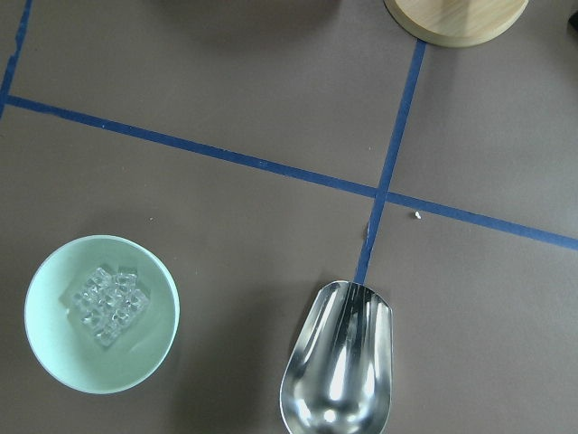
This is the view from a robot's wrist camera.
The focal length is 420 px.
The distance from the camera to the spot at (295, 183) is 41.4 cm.
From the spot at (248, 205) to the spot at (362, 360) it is 18.1 cm.
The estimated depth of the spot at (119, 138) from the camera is 42.3 cm.
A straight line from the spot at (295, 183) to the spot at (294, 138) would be 4.5 cm long.
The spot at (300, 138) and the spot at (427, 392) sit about 27.5 cm from each other.
